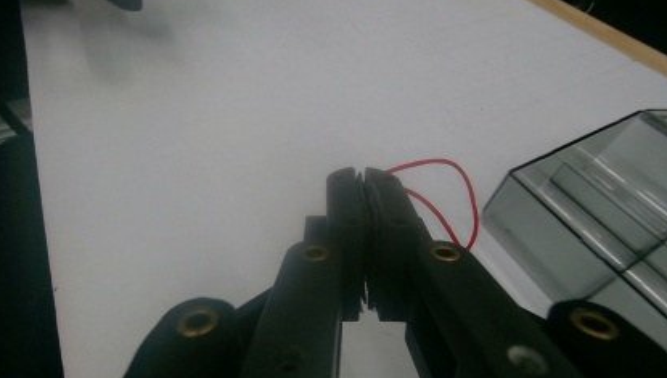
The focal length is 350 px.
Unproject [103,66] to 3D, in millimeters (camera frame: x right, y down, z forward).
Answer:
(-172, -92, 259)

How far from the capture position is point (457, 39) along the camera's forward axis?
33.5 centimetres

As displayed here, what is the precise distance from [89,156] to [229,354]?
8.02 inches

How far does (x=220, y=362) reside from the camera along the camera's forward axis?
0.054 metres

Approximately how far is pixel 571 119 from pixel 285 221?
0.241 meters

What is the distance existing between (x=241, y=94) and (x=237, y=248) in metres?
0.126

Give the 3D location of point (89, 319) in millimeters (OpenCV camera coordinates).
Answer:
(-107, 57, 152)

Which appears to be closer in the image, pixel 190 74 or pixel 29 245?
pixel 29 245

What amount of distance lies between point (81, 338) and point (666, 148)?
32.9 centimetres

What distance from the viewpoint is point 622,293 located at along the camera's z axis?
0.141 meters

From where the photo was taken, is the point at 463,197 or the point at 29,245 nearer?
the point at 29,245

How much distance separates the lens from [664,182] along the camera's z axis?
0.220 metres

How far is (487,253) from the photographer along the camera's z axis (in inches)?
7.56

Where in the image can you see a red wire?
(471,197)

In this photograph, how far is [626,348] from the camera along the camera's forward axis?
5.3cm

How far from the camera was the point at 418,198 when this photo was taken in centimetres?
21.1

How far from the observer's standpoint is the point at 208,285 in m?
0.166

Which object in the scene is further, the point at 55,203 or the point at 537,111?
the point at 537,111
